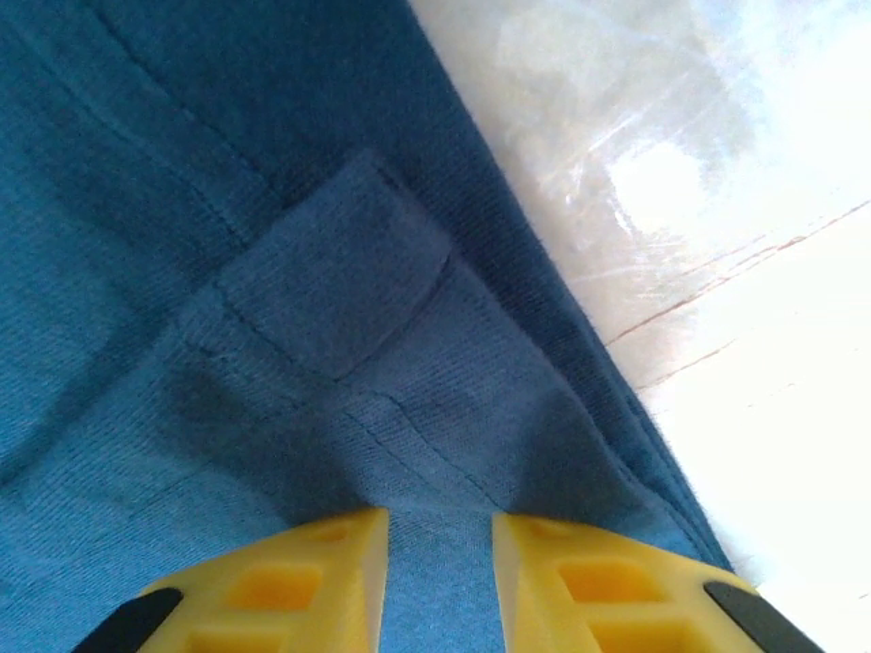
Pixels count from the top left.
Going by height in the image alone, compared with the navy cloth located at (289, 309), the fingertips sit lower.
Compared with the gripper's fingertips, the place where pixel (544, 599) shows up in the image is lower.
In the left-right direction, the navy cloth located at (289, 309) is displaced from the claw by 1.6 centimeters to the left.
